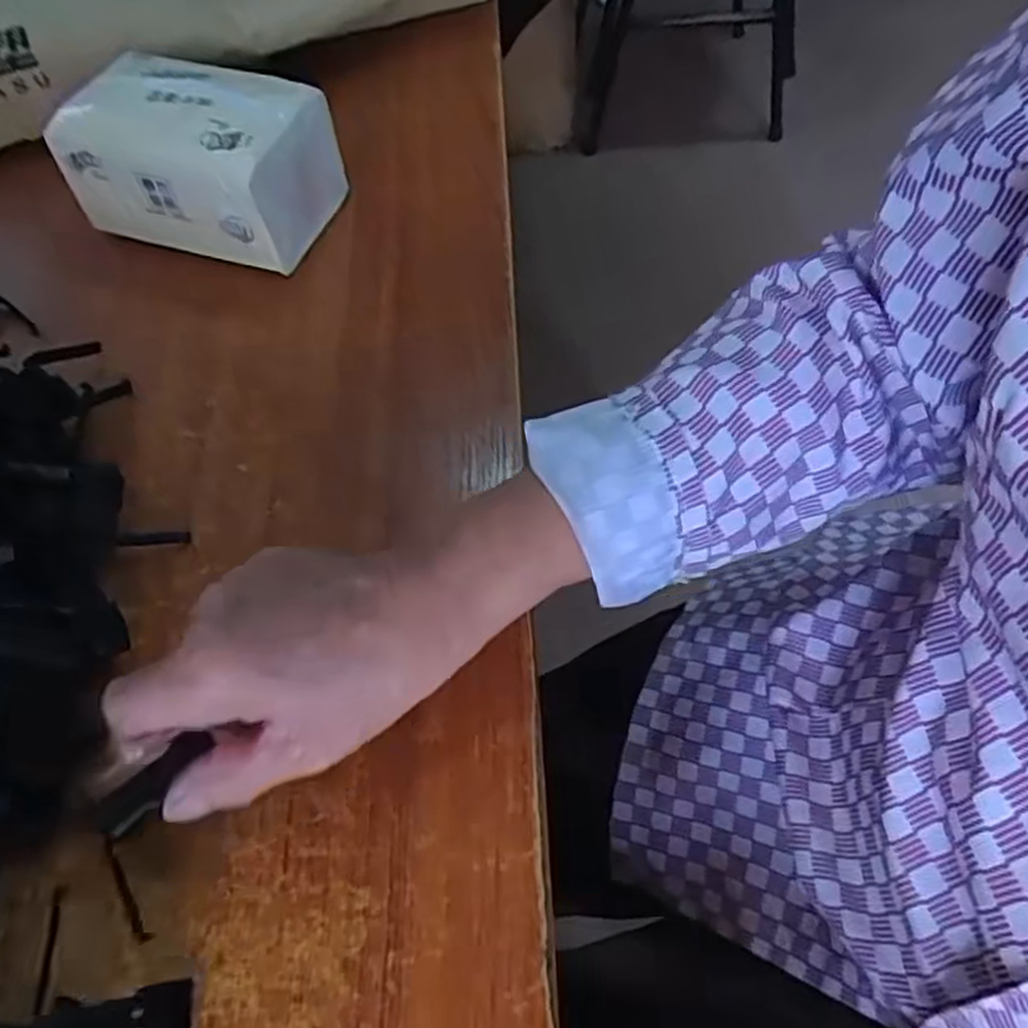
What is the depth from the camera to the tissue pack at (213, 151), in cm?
46.3
